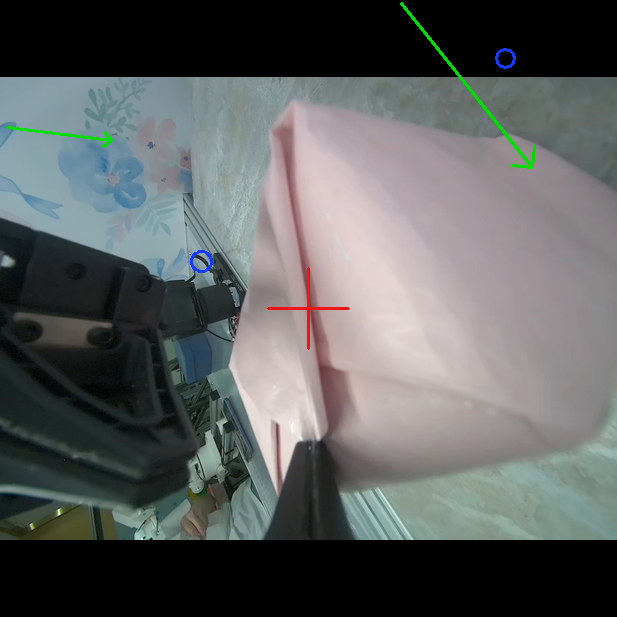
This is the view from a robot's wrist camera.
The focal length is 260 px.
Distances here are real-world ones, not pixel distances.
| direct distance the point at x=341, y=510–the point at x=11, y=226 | 140 millimeters. |
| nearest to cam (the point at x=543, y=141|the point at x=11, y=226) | The point at x=11, y=226. |
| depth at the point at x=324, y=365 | 70 millimeters. |
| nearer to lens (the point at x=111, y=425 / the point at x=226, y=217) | The point at x=111, y=425. |
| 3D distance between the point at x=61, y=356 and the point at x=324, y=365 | 96 millimeters. |
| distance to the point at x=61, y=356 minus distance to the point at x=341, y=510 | 30 millimeters. |
